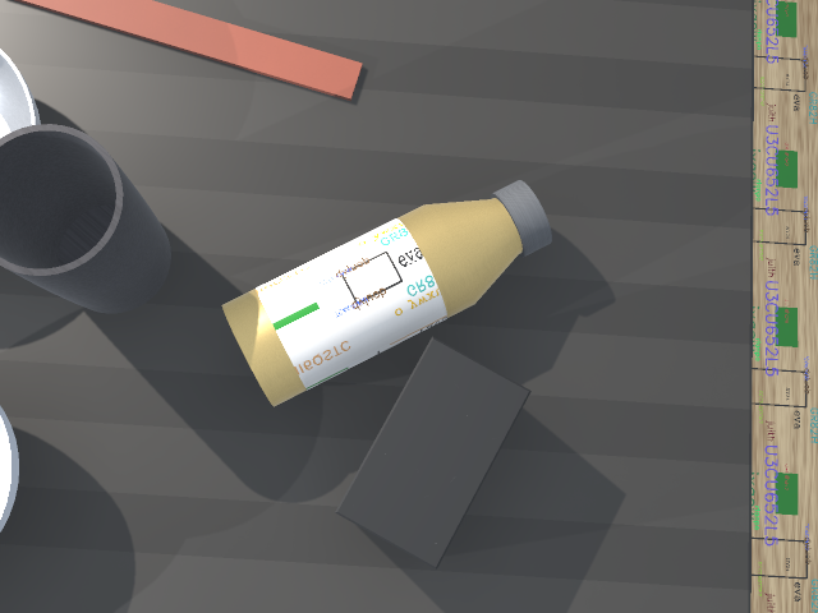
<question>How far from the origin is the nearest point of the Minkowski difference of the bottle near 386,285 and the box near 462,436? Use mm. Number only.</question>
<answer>6</answer>
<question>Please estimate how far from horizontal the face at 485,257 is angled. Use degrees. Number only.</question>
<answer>38</answer>
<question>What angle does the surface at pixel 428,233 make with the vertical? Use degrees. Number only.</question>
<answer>69</answer>
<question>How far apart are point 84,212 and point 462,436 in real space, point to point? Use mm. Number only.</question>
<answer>193</answer>
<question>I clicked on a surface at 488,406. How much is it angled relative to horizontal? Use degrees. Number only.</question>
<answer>0</answer>
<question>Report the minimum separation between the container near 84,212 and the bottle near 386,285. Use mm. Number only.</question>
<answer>32</answer>
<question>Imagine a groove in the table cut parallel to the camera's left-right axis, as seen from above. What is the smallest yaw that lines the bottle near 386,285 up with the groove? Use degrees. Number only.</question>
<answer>27</answer>
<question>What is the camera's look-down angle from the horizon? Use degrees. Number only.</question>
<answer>80</answer>
